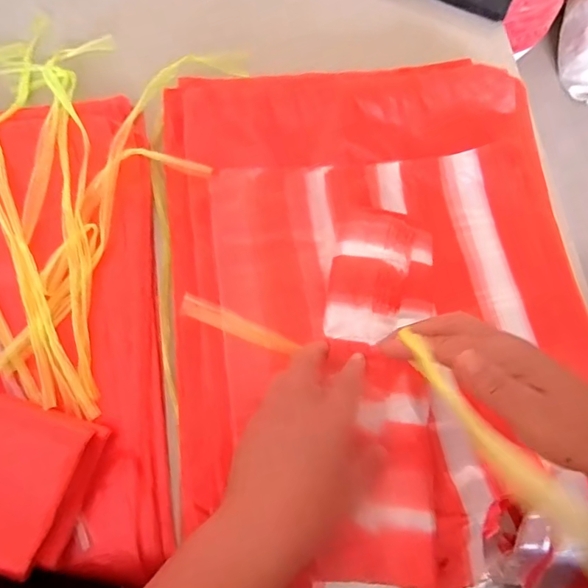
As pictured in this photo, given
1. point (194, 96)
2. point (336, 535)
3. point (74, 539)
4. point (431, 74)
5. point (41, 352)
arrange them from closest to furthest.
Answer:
point (336, 535) → point (74, 539) → point (41, 352) → point (194, 96) → point (431, 74)

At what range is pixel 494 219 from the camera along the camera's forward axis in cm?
47.3

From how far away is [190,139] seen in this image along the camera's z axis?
459mm

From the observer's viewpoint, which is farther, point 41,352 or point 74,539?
point 41,352

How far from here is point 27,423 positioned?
37.3 centimetres

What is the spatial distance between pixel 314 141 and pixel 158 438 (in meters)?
0.327

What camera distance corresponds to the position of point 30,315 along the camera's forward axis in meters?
0.409

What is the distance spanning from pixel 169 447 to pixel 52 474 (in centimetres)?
9.3

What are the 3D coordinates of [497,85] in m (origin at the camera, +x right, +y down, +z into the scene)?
(0.217, -0.224, 0.501)

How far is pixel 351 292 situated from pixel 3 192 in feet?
1.145

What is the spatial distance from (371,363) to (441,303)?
0.096 meters

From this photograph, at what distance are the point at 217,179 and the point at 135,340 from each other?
0.572 feet

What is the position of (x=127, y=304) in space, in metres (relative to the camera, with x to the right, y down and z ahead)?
(-0.160, 0.010, 0.437)

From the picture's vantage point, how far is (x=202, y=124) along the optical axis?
0.456 m

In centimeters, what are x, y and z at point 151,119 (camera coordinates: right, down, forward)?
(-16.2, -19.8, 51.7)

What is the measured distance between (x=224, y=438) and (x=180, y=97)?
1.071ft

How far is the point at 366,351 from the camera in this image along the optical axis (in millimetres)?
385

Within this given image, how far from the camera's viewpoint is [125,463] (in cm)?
38.4

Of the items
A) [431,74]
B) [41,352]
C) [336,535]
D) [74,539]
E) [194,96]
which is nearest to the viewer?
[336,535]

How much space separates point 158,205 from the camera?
18.92 inches

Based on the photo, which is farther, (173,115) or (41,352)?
(173,115)

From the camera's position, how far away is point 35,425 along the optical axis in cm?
37.3

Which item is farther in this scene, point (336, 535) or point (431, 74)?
point (431, 74)
